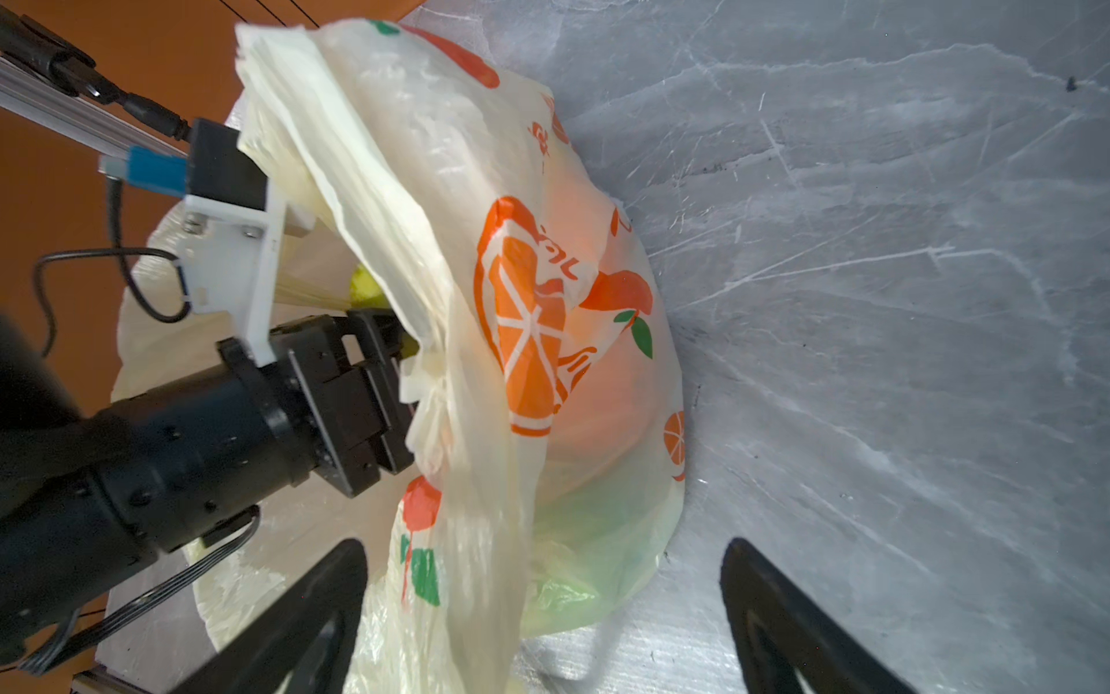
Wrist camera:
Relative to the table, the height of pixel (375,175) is 7.5 inches.
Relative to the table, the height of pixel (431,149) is 7.1 inches.
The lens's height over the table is 9.6 inches.
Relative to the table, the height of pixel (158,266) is 7.1 inches.
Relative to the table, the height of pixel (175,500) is 7.0 inches.
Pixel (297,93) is 8.0 inches above the table.
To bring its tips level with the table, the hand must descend 6.0 inches.
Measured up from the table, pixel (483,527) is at 6.4 inches.
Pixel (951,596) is 0.0 inches above the table.
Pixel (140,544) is 7.2 inches above the table.
